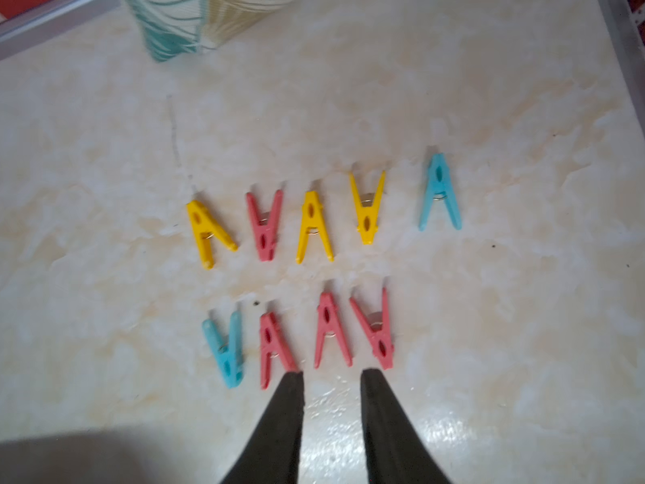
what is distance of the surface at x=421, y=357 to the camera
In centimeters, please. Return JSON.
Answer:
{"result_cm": 21.2}
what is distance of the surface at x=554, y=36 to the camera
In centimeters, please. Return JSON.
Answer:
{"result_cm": 20.4}
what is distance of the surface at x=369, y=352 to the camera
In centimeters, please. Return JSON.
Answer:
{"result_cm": 21.8}
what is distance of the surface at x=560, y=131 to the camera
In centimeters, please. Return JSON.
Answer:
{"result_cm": 20.1}
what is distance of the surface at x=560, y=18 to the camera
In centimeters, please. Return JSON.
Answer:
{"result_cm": 20.3}
